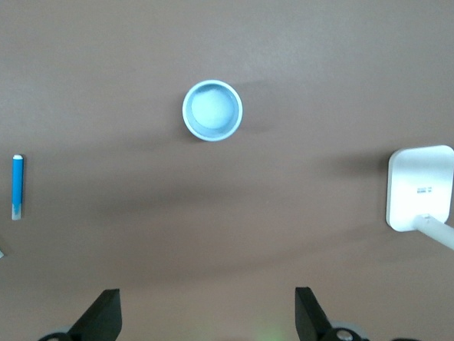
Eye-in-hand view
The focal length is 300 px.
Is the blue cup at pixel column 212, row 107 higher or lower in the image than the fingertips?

higher

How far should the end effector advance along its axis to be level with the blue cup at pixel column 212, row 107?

14.7 inches

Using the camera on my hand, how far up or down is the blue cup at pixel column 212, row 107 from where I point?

up 6.0 inches

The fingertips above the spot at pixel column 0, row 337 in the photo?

yes

